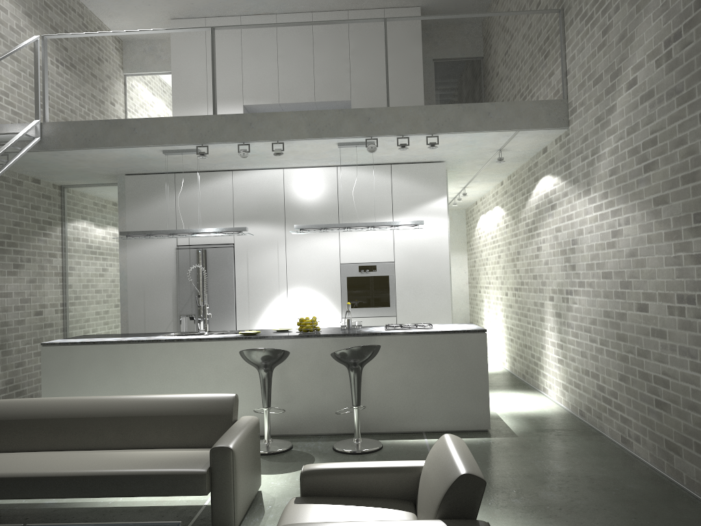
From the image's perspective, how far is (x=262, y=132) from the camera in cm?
641

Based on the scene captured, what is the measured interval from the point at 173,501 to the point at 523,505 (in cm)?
237

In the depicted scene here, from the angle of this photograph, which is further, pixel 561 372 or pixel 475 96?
pixel 475 96

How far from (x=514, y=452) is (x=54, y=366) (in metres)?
4.45

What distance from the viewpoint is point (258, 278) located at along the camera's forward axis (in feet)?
25.8

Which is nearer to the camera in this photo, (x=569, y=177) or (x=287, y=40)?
(x=569, y=177)

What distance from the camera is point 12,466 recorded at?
371cm

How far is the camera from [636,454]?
4877 mm

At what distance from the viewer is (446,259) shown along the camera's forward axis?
7.79 metres

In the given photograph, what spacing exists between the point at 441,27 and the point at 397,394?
7.48 m

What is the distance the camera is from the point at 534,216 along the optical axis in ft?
25.3

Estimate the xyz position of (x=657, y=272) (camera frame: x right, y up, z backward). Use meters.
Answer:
(2.24, -0.07, -4.43)

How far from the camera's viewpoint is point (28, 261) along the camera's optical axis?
7.80 metres

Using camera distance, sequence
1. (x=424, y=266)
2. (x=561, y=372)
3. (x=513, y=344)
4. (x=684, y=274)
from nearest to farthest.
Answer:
(x=684, y=274)
(x=561, y=372)
(x=424, y=266)
(x=513, y=344)

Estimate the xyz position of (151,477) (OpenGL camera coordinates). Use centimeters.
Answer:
(-116, -125, -354)

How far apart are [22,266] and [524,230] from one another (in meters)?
6.57

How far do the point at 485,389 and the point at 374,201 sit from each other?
3007mm

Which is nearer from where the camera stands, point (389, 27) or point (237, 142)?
point (237, 142)

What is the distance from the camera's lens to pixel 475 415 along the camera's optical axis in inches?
230

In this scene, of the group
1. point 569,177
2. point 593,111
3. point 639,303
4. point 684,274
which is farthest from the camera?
point 569,177

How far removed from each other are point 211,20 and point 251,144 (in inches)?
187

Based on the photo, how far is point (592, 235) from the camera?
5.72 metres

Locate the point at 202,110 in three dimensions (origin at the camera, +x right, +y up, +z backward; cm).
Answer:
(-246, 254, -1014)
